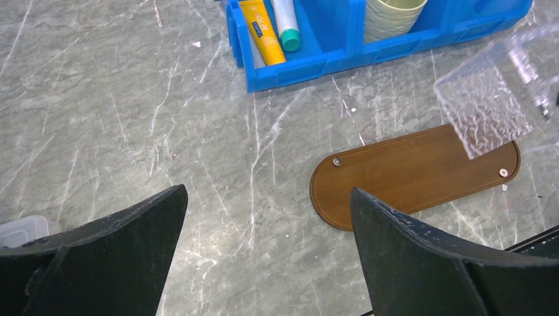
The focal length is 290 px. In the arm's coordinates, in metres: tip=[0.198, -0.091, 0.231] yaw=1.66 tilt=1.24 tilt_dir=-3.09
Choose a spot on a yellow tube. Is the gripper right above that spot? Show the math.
Yellow tube: at (259, 16)
Spot straight below the gripper: (255, 234)
Gap right in the picture: about -0.008 m
Gap up in the picture: about 0.324 m
Picture right, in the arm's axes = (cos(yaw), sin(yaw)) = (cos(1.66), sin(1.66)) = (-0.089, 0.996)
Picture up, in the arm's axes = (-sin(yaw), cos(yaw)) = (-0.996, -0.089)
Move = gap right * picture right + gap up * picture up = -0.008 * (-0.089, 0.996) + 0.324 * (-0.996, -0.089) = (-0.322, -0.037) m
Goal = tip + move = (0.198, -0.091) + (-0.322, -0.037) = (-0.124, -0.128) m
Distance to move = sqrt((-0.322)^2 + (-0.037)^2) = 0.324 m
Lined up (within 0.02 m)? 0.324 >= 0.02, so no
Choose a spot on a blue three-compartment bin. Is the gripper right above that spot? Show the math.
Blue three-compartment bin: at (455, 21)
Spot straight below the gripper: (255, 234)
Gap right in the picture: about 0.273 m
Gap up in the picture: about 0.297 m
Picture right, in the arm's axes = (cos(yaw), sin(yaw)) = (cos(1.66), sin(1.66)) = (-0.089, 0.996)
Picture up, in the arm's axes = (-sin(yaw), cos(yaw)) = (-0.996, -0.089)
Move = gap right * picture right + gap up * picture up = 0.273 * (-0.089, 0.996) + 0.297 * (-0.996, -0.089) = (-0.320, 0.245) m
Goal = tip + move = (0.198, -0.091) + (-0.320, 0.245) = (-0.122, 0.154) m
Distance to move = sqrt((-0.320)^2 + 0.245^2) = 0.403 m
Lined up (within 0.02 m)? 0.403 >= 0.02, so no
